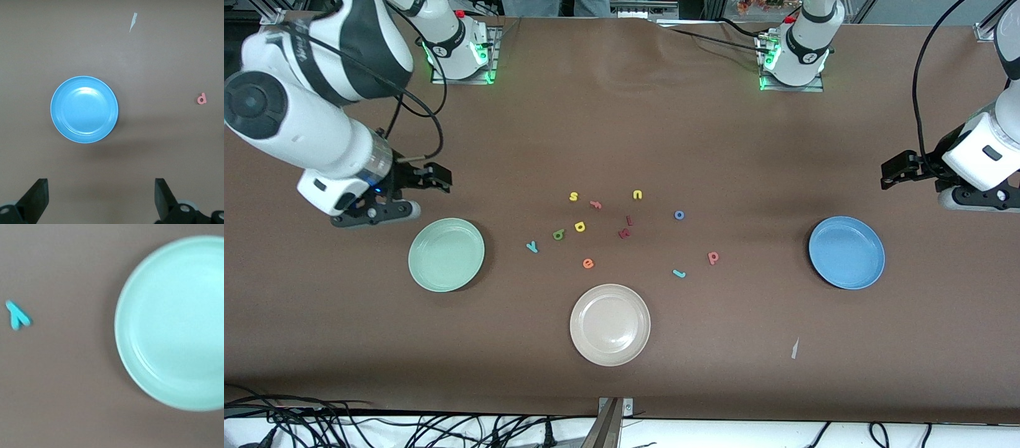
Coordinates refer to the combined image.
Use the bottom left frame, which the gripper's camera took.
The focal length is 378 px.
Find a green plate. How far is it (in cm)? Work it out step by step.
Pixel: (203, 323)
Edges: (202, 236), (202, 411)
Size in the image = 411 - 236 = 175 px
Physical size ≈ 20.4 cm
Distance from the camera = focal length * physical size / size in the image = 378 * 20.4 / 175 = 44.1 cm
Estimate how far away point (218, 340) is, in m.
0.451
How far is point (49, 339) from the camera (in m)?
0.466
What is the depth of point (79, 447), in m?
0.500
